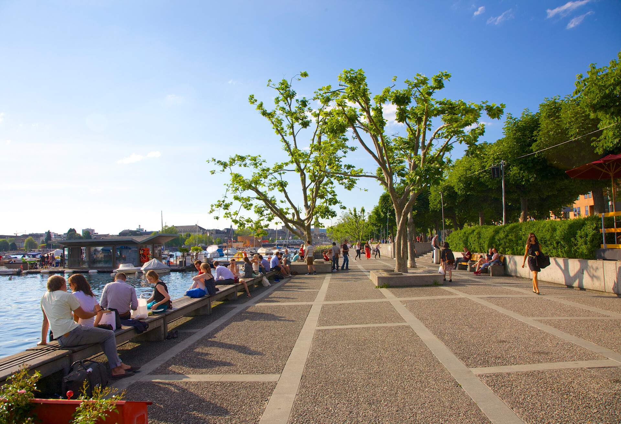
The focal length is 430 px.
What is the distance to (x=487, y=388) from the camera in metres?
4.62

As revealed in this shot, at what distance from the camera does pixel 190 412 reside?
14.0ft

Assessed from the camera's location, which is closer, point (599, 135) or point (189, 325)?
point (189, 325)

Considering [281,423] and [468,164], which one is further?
[468,164]

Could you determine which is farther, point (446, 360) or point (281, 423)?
point (446, 360)

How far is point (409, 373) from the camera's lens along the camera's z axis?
526 cm

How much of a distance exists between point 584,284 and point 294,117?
17.3 metres

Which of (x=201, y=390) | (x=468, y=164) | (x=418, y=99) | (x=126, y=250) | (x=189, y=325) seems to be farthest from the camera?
(x=126, y=250)

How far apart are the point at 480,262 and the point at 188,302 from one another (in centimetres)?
1387

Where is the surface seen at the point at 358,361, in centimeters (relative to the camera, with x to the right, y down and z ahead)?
(65, 204, 579)

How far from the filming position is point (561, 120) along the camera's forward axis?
69.7ft

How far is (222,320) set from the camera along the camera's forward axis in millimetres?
9547

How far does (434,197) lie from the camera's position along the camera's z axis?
4128 centimetres

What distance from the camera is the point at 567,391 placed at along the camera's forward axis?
4.42 metres

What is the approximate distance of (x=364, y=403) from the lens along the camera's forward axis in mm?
4355

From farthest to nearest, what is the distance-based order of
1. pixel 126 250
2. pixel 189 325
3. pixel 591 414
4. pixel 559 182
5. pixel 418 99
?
pixel 126 250
pixel 559 182
pixel 418 99
pixel 189 325
pixel 591 414

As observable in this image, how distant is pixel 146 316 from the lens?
23.8 ft

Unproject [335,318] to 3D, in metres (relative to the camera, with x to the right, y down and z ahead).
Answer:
(0.54, 2.26, 9.03)

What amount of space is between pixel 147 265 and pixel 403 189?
23693 millimetres

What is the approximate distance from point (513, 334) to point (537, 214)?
29.1 meters

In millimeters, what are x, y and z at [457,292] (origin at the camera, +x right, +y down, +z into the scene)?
(4206, 2309, 12164)

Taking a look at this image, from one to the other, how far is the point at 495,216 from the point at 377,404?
40.8m

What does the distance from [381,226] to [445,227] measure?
17949 millimetres
